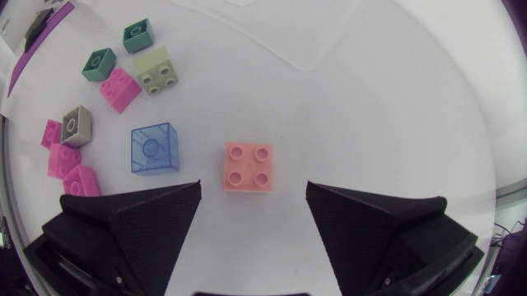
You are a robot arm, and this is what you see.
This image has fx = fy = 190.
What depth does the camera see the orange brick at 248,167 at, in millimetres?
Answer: 117 millimetres
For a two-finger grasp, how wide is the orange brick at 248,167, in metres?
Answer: 0.030 metres
